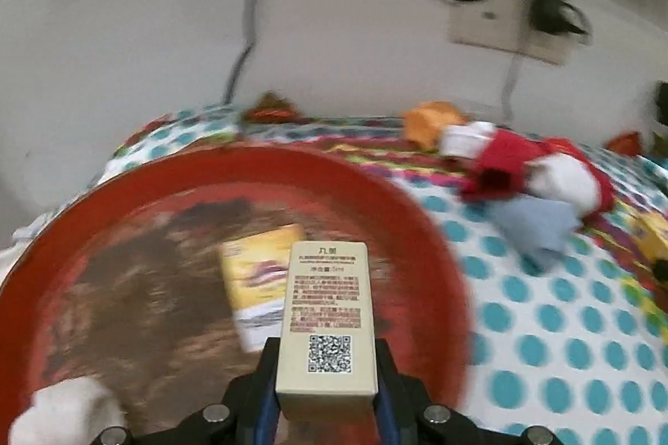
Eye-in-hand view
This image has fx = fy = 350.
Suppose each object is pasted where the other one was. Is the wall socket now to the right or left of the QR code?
left
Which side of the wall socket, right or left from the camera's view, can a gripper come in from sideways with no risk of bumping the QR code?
right
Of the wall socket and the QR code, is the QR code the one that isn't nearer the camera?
no
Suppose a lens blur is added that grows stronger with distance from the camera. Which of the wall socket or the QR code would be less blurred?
the QR code
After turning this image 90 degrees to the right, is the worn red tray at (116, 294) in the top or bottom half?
top
